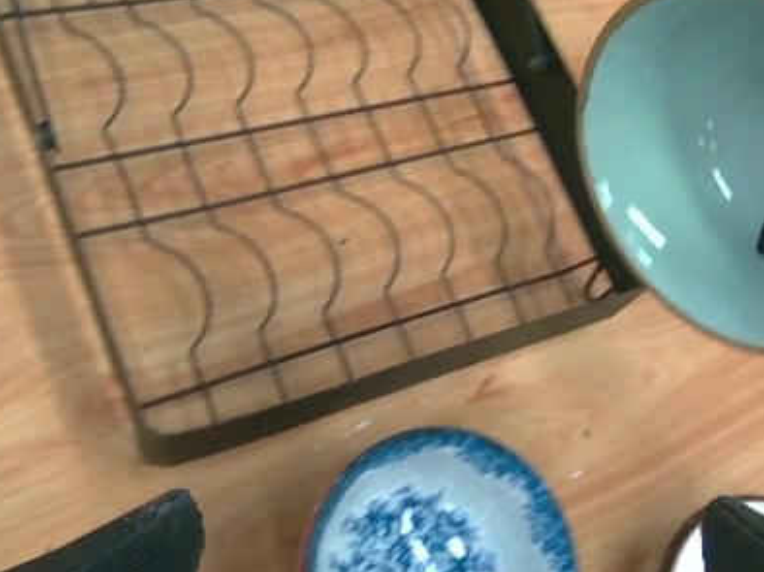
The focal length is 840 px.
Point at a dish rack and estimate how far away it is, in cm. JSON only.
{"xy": [297, 88], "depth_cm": 49.3}
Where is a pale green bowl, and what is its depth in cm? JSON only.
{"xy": [755, 92], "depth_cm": 26.2}
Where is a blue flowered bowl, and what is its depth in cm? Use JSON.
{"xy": [441, 547], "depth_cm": 38.2}
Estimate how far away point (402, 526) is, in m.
0.38
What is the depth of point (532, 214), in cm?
52.3
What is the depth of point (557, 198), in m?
0.53
